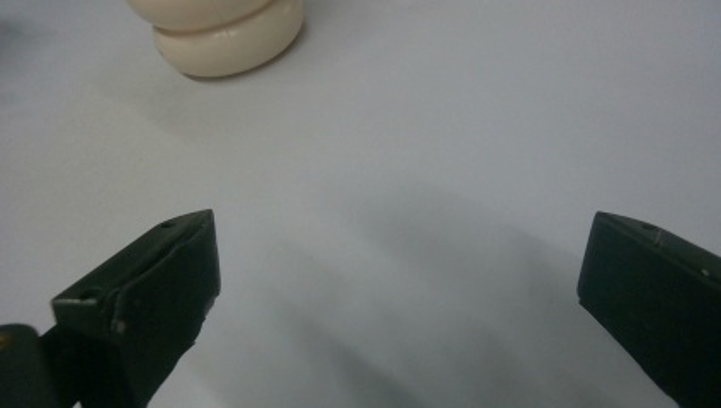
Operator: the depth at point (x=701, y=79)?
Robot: approx. 0.173 meters
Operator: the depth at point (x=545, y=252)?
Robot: approx. 0.135 meters
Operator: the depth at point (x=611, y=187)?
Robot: approx. 0.146 meters
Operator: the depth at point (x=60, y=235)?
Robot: approx. 0.182 meters
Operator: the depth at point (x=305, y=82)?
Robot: approx. 0.224 meters
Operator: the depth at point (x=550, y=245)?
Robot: approx. 0.136 meters
